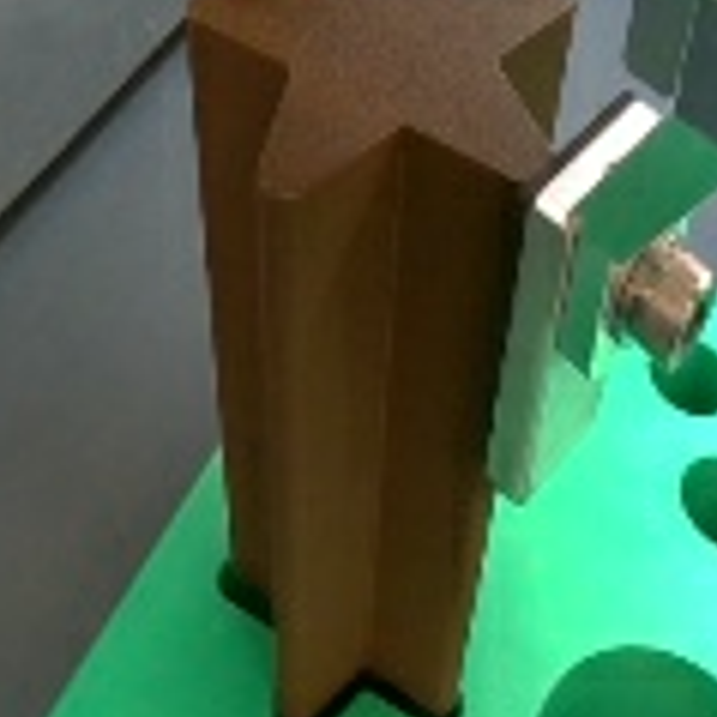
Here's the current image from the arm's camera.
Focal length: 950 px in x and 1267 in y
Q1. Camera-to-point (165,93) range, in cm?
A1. 39.1 cm

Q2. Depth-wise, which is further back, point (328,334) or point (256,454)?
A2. point (256,454)

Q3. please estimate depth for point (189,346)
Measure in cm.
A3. 31.2 cm

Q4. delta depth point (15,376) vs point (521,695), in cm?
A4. 10.9 cm

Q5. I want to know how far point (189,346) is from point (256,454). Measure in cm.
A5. 14.9 cm

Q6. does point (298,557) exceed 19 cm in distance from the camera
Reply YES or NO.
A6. NO

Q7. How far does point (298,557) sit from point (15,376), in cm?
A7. 18.6 cm

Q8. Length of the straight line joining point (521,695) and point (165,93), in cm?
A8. 26.4 cm

